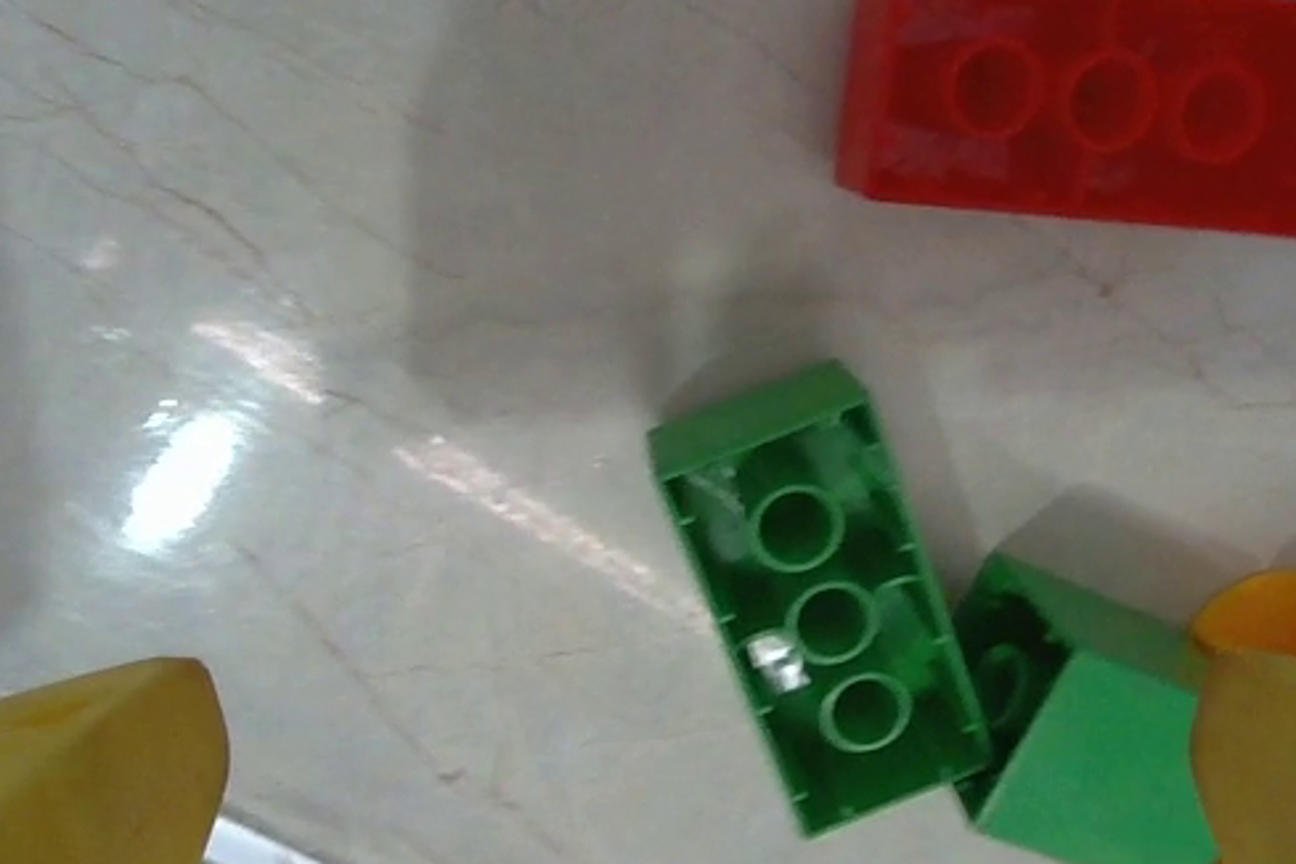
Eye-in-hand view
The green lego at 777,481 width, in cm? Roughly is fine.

Around 3 cm

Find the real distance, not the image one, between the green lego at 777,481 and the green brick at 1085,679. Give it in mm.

Around 51 mm

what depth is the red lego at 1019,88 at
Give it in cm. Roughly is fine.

Around 13 cm

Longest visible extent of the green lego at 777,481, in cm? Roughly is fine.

Around 7 cm

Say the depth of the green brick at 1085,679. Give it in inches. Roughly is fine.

Around 6 in

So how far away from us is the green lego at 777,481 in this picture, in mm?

Around 144 mm

